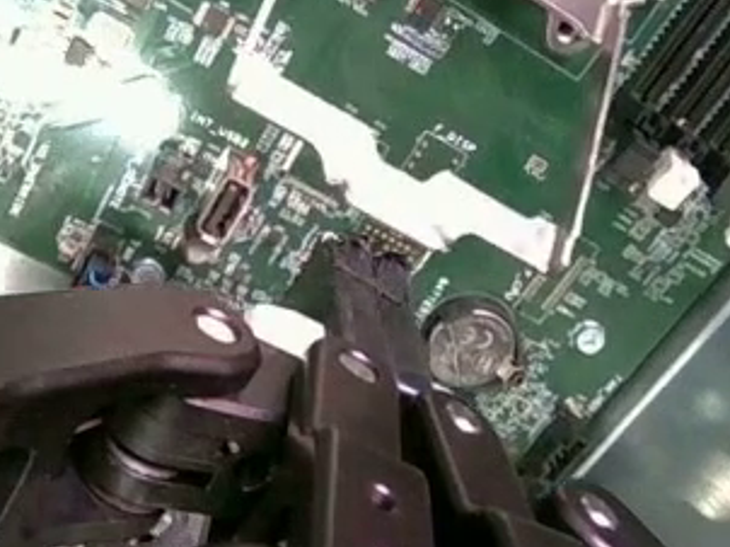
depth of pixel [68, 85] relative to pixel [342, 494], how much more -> about 0.099 m
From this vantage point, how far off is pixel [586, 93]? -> about 0.200 m
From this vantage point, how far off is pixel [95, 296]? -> about 0.108 m
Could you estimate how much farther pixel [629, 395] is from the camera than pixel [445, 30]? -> about 0.038 m
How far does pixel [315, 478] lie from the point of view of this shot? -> about 0.093 m
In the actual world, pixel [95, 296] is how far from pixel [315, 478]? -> about 0.035 m
